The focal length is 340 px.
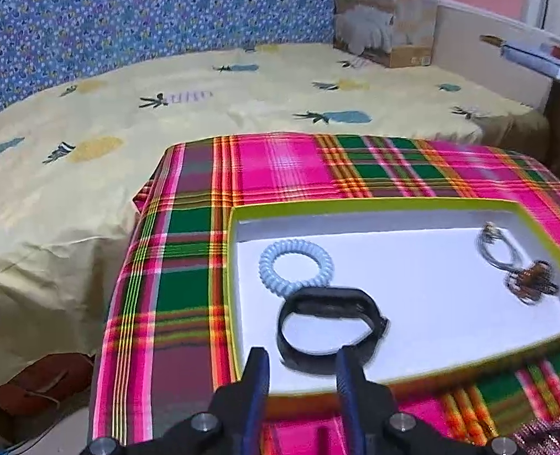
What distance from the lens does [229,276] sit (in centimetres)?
20.1

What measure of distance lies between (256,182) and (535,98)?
1324mm

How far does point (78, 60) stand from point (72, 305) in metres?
1.071

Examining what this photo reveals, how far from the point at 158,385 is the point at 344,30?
1.681m

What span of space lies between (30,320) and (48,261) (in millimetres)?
102

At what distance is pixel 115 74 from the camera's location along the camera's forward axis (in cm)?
105.4

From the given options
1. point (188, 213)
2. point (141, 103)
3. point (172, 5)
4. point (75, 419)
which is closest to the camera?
point (188, 213)

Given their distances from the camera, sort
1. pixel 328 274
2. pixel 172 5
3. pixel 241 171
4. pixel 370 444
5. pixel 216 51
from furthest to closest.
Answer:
1. pixel 216 51
2. pixel 172 5
3. pixel 241 171
4. pixel 328 274
5. pixel 370 444

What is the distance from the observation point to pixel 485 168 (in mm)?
409

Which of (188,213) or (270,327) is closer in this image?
(270,327)

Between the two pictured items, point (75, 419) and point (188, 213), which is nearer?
point (188, 213)

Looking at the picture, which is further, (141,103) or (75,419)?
(141,103)

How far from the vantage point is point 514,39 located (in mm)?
991

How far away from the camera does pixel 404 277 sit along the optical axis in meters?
0.242

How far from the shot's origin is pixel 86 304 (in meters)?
0.415

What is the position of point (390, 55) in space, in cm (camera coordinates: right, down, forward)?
(45.1, -74.9, 127.0)

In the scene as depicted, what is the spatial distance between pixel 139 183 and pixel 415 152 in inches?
15.69

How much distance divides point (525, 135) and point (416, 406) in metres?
1.097

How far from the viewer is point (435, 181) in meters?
0.368

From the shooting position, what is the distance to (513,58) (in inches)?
21.23

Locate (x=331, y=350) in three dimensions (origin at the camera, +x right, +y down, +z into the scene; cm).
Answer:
(3.1, 7.4, 19.4)

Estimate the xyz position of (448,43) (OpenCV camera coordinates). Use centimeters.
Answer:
(75.4, -88.4, 127.3)

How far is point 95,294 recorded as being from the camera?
42.2cm
